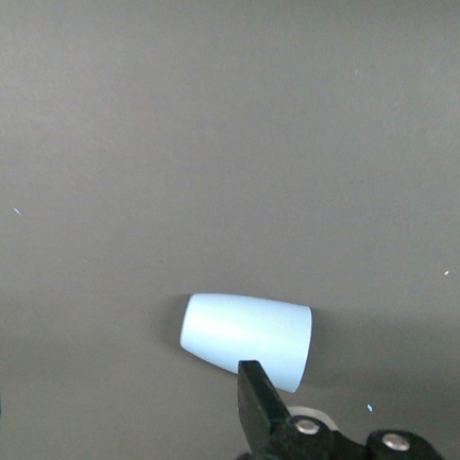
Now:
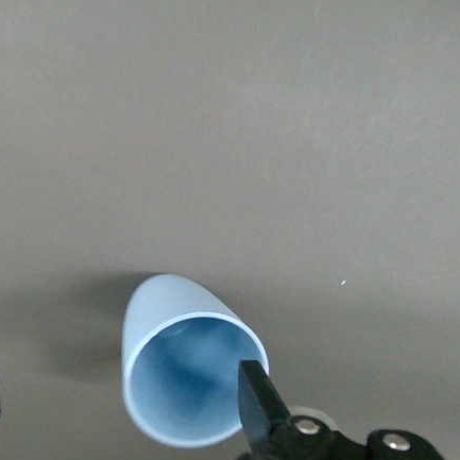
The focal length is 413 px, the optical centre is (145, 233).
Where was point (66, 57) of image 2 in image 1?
[180, 155]
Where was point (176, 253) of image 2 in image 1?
[288, 273]
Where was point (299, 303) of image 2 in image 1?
[406, 298]
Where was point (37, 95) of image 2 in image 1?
[166, 184]
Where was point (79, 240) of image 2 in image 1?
[212, 276]
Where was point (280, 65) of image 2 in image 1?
[337, 117]
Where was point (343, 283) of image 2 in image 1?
[446, 274]
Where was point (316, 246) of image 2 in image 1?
[409, 248]
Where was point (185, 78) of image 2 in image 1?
[265, 146]
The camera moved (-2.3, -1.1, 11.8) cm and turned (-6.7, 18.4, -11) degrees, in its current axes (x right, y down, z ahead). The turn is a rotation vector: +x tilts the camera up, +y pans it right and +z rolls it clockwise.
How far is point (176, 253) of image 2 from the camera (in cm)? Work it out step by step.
Same point in image 1: (288, 273)
Lens distortion: small
Corrected for the turn = (288, 273) rotated by (6.7, -18.4, 11) degrees = (145, 236)
Disparity in x = 145 - 176 = -31 px
Pixels from centre = 145 - 145 = 0 px
Depth = (focal length * move right - pixels from centre * move ahead) / disparity = (413 * (-2.3) - 0 * 11.8) / (-31) = (-949.9 - 0) / (-31) = -949.9 / (-31) = 30.6 cm
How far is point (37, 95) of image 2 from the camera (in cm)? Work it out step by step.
Same point in image 1: (166, 184)
Lens distortion: small
Corrected for the turn = (166, 184) rotated by (6.7, -18.4, 11) degrees = (45, 124)
Disparity in y = 124 - 95 = 29 px
Pixels from centre = 124 - 233 = -109 px
Depth = (focal length * move down - pixels from centre * move ahead) / disparity = (413 * (-1.1) - (-109) * 11.8) / 29 = (-454.3 - (-1286.2)) / 29 = 831.9 / 29 = 28.7 cm
